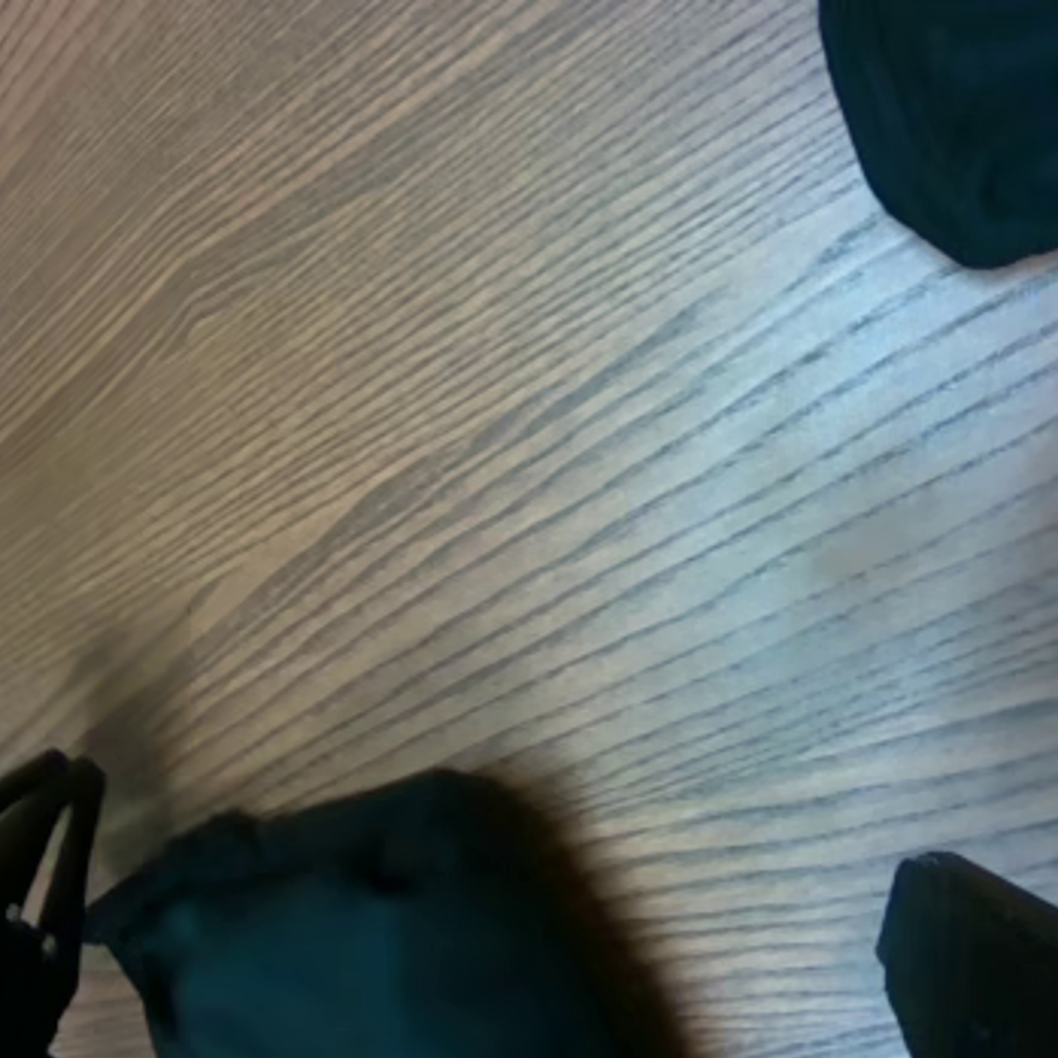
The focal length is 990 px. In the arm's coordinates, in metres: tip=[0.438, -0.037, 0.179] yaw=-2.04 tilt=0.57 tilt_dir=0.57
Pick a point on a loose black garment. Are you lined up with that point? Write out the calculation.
Loose black garment: pixel (347, 941)
Going straight down, the gripper lands at: (775, 580)
Error right in the image ≈ -0.108 m
Error up in the image ≈ -0.112 m
Image right, in the arm's axes = (cos(yaw), sin(yaw)) = (cos(-2.04), sin(-2.04)) = (-0.452, -0.892)
Image up, in the arm's axes = (-sin(yaw), cos(yaw)) = (0.892, -0.452)
Move = error right · image right + error up · image up = -0.108 · (-0.452, -0.892) + (-0.112) · (0.892, -0.452) = (-0.051, 0.147) m
Goal = tip + move = (0.438, -0.037) + (-0.051, 0.147) = (0.387, 0.110) m
Length of the move = √((-0.051)² + 0.147²) = 0.156 m
Lined up (within 0.02 m)? 0.156 ≥ 0.02, so no
